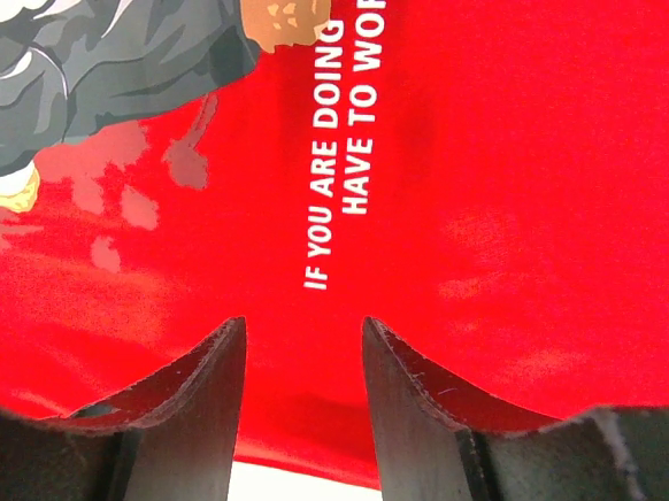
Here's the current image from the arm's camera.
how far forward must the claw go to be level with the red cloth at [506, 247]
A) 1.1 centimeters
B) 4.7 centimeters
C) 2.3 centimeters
C)
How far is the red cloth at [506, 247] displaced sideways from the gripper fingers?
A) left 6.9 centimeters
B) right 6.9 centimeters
B)
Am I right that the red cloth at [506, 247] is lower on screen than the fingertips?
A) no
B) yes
A)
